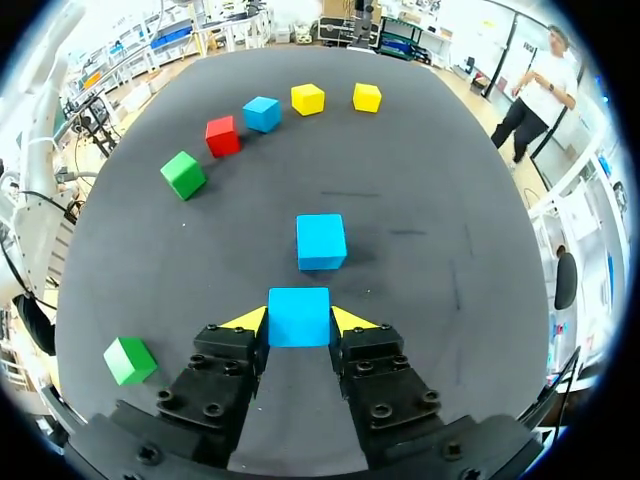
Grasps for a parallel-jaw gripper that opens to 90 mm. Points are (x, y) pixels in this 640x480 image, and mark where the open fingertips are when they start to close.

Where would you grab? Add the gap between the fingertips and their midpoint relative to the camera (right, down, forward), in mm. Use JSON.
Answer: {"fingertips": [[186, 214], [189, 152]], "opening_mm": 84, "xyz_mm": [-116, -53, 178]}

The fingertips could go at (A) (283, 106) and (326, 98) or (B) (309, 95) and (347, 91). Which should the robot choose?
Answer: A

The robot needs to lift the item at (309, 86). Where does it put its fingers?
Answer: [[288, 108], [325, 99]]

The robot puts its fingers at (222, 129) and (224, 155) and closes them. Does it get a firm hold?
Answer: Yes

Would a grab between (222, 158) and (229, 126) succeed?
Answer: Yes

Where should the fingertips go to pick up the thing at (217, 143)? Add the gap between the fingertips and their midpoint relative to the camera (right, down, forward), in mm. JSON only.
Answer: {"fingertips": [[202, 147], [249, 135]], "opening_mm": 53, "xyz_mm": [-88, -100, 200]}

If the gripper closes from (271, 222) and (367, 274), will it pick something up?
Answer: Yes

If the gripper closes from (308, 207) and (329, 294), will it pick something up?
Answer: Yes

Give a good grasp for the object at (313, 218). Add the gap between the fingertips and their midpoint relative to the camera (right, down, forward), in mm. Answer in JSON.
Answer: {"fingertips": [[282, 249], [353, 245]], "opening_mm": 52, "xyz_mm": [8, 10, 152]}

